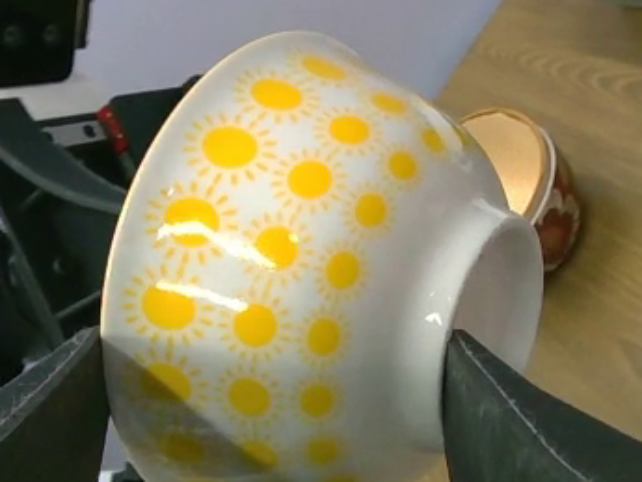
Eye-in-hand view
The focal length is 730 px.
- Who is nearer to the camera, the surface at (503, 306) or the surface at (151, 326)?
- The surface at (151, 326).
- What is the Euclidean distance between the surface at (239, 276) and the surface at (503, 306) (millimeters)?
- 69 mm.
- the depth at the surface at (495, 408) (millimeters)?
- 100 mm.
